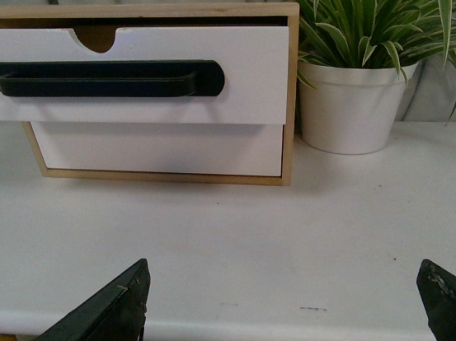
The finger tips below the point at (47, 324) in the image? No.
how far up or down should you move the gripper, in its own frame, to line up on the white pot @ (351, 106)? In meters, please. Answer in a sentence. The TCP, moving up or down in the tool frame to center on the white pot @ (351, 106), needs to go 0.057 m down.
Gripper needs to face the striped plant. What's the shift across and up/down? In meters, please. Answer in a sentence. In its own frame, the gripper should go toward the striped plant by 0.128 m to the right and 0.041 m up.
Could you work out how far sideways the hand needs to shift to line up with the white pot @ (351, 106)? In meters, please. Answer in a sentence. The TCP must translate sideways to align with the white pot, by 0.135 m to the right.
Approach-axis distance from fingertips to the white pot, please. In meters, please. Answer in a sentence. Only counting the approach direction, the white pot is forward of the fingertip plane by 0.391 m.
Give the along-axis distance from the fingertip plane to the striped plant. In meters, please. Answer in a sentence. The forward distance from the fingertips along the gripper's axis to the striped plant is 0.425 m.
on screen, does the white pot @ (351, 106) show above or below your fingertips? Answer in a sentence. In the image, the white pot @ (351, 106) is above the fingertips.
